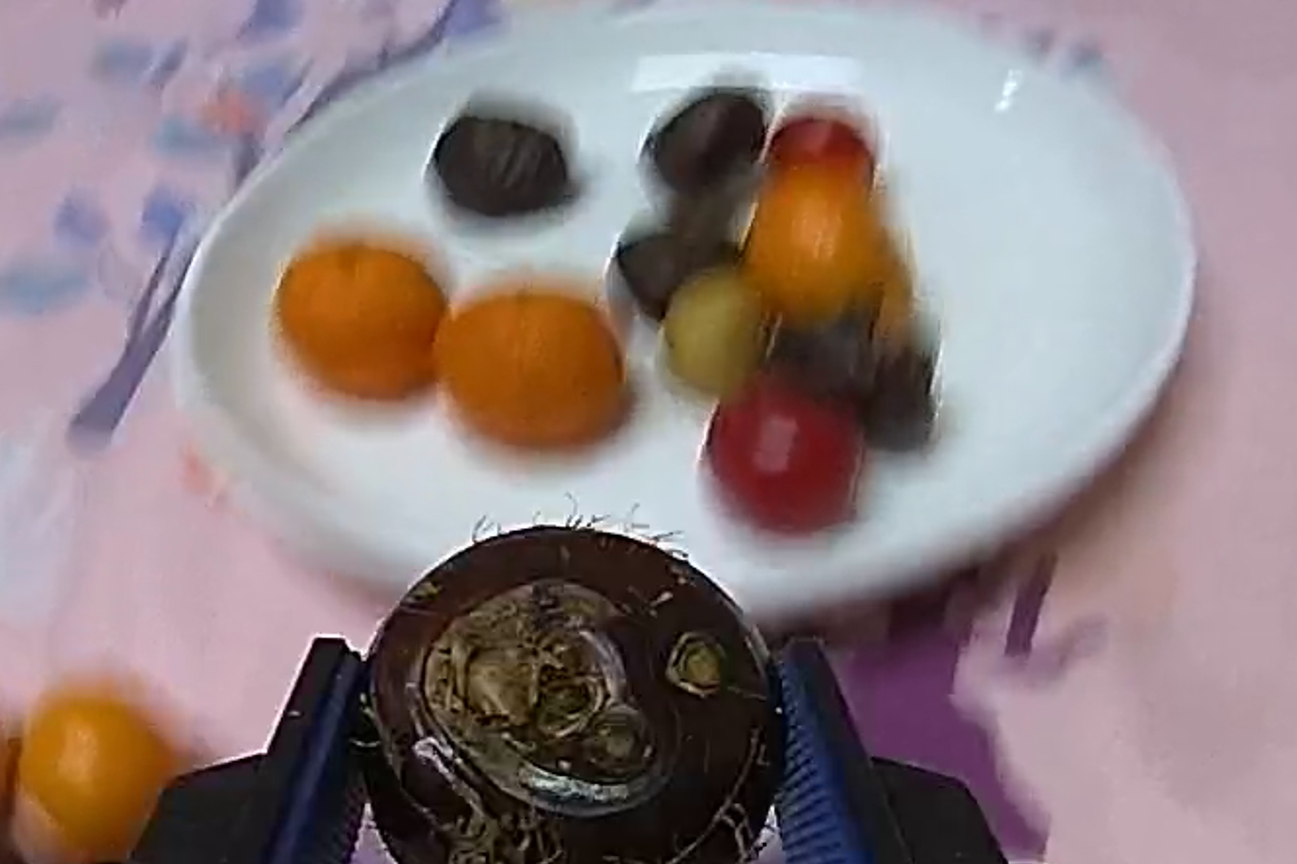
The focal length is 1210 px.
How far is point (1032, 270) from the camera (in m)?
0.29
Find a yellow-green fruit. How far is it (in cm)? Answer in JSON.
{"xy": [720, 320], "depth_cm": 26.6}
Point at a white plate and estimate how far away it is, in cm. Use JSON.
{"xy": [1046, 225], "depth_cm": 29.9}
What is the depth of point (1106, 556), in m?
0.23
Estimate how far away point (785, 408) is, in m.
0.23
